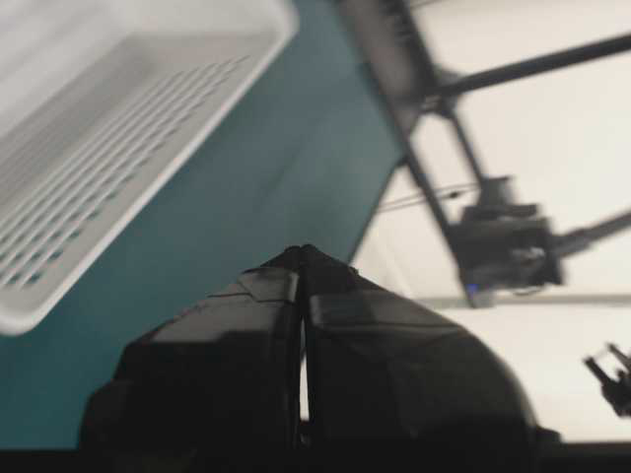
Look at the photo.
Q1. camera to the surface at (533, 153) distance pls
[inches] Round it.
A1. Somewhere near 60 in.

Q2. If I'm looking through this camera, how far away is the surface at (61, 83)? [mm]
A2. Somewhere near 410 mm.

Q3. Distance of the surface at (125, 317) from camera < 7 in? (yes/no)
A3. no

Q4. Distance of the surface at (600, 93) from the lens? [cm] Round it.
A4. Approximately 135 cm.

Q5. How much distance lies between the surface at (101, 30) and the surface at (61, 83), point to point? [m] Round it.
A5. ~0.06 m

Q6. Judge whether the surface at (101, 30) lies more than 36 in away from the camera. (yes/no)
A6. no

